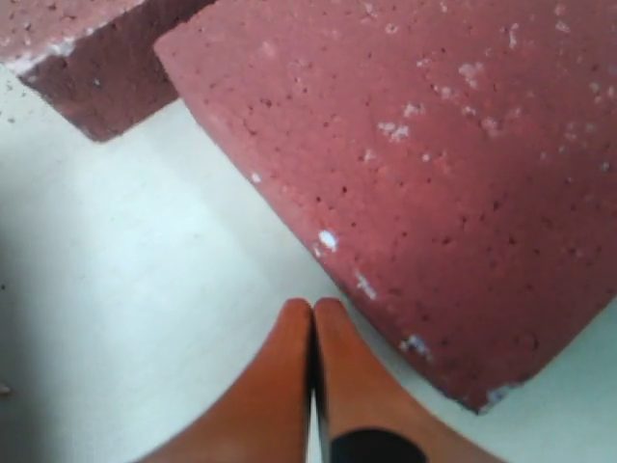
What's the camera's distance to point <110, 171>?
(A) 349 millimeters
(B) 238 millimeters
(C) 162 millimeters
(C)
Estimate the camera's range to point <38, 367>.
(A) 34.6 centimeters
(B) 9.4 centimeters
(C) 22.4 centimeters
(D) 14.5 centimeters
(D)
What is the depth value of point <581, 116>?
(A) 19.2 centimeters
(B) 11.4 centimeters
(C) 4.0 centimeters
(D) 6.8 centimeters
(B)
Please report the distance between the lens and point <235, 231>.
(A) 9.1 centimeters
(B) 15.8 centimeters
(B)
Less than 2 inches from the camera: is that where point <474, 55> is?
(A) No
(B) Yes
(A)
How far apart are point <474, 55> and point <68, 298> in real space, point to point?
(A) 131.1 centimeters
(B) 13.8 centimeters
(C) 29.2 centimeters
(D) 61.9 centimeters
(B)
